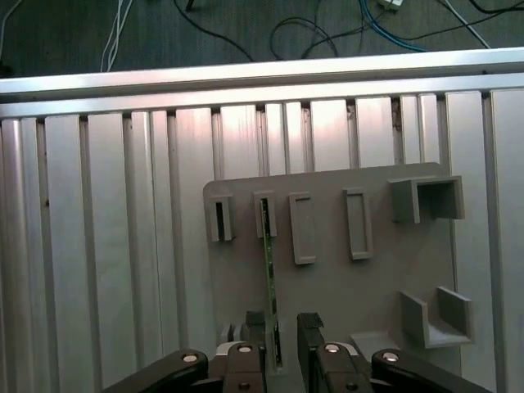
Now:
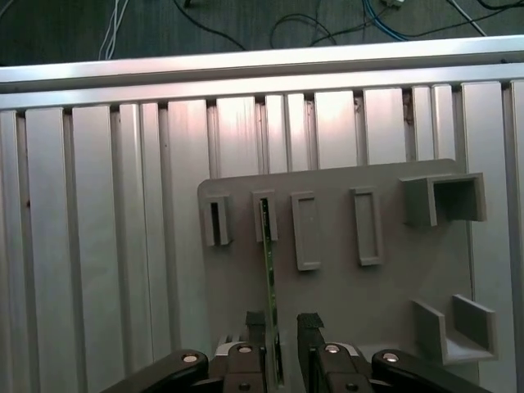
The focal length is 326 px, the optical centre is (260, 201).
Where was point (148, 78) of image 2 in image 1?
[158, 87]
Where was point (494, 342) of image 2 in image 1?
[471, 328]
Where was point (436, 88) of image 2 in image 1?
[422, 97]
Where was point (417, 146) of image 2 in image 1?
[405, 150]
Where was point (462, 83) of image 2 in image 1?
[445, 92]
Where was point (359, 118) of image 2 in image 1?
[352, 124]
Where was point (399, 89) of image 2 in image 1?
[388, 98]
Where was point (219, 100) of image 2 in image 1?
[222, 108]
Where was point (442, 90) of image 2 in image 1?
[427, 99]
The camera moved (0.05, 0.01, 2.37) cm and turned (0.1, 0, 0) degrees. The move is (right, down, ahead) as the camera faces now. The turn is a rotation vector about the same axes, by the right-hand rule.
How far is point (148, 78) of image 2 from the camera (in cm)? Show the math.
Same point in image 1: (158, 87)
Lens distortion: small
Without the rotation = (158, 87) rotated by (-0.1, 0, 0) degrees = (158, 88)
Parallax in x = 158 - 148 = 10 px
Pixels from centre = 158 - 260 = -102 px
Depth = (focal length × move right - pixels from centre × move ahead) / parallax = (326 × 0.05 - (-102) × 2.37) / 10 = (16.3 - (-241.74)) / 10 = 258.04 / 10 = 25.8 cm
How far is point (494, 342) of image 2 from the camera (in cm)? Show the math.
Same point in image 1: (471, 328)
Lens distortion: small
Without the rotation = (471, 328) rotated by (-0.1, 0, 0) degrees = (471, 329)
Parallax in x = 471 - 494 = -23 px
Pixels from centre = 471 - 260 = 211 px
Depth = (focal length × move right - pixels from centre × move ahead) / parallax = (326 × 0.05 - 211 × 2.37) / (-23) = (16.3 - 500.07) / (-23) = -483.77 / (-23) = 21.0 cm
